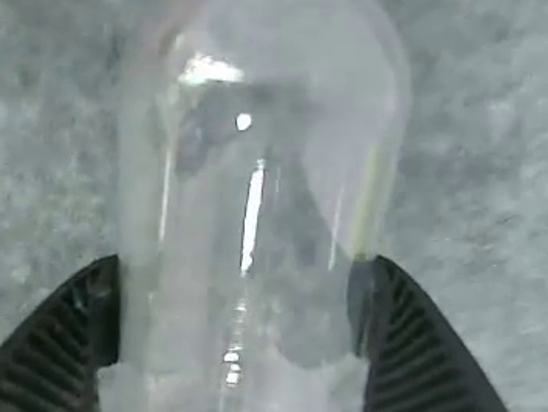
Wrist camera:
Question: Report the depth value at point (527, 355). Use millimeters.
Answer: From the viewpoint of this photo, point (527, 355) is 204 mm away.

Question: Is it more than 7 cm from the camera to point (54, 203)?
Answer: Yes

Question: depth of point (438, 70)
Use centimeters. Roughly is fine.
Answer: From where the picture was taken, point (438, 70) is about 18 cm away.

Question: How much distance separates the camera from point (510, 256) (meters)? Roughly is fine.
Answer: Point (510, 256) is at a depth of 0.20 m.

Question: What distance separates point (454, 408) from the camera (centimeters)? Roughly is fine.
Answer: From where the picture was taken, point (454, 408) is about 10 cm away.

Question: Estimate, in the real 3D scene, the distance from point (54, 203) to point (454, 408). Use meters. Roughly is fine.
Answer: The distance from point (54, 203) to point (454, 408) is 0.10 m.

